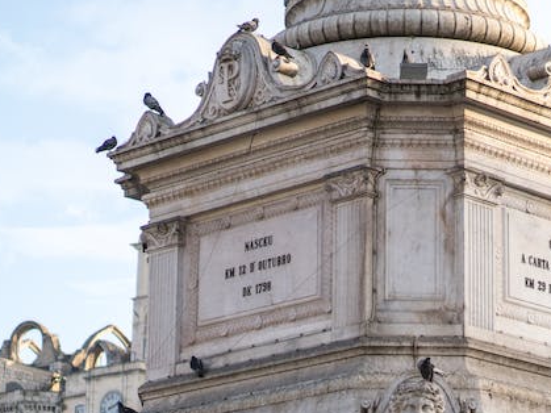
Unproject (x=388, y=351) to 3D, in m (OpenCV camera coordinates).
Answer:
(0.95, 1.22, 20.93)

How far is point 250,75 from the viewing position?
73.8ft

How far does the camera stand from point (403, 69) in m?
21.9

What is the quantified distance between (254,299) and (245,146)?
1.37m

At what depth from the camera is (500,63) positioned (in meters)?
22.0

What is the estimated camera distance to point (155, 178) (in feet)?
76.5

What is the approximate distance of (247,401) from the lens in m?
21.6

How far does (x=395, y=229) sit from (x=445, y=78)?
1413mm

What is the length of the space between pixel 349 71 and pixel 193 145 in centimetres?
182

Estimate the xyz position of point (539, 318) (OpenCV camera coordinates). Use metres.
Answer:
(2.31, 0.98, 21.78)

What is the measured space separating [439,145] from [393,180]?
511 mm

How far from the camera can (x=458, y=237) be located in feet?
69.9

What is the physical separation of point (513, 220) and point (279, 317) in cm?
222

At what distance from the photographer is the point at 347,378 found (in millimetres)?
20760

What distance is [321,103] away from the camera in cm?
2171

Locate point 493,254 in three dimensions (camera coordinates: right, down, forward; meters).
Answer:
(1.88, 0.41, 21.50)

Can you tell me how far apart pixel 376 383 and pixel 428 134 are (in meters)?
2.34

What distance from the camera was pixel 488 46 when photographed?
23338 millimetres
